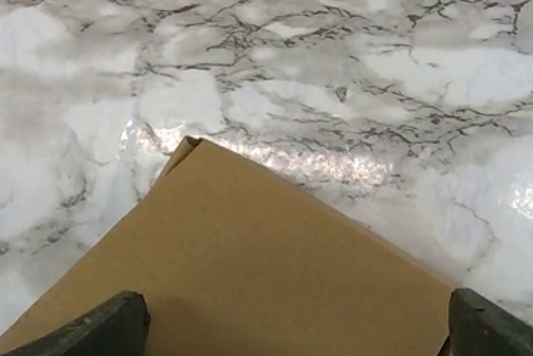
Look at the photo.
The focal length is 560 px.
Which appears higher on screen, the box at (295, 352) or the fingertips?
the fingertips
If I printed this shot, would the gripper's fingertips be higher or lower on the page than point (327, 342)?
higher
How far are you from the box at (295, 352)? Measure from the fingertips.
1.6 cm
